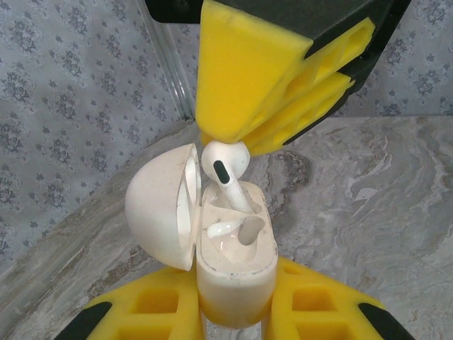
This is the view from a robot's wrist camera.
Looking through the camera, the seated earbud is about 0.086 m away.
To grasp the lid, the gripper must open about 0.020 m.
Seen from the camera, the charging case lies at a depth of 0.061 m.
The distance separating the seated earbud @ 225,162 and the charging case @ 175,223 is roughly 0.031 m.
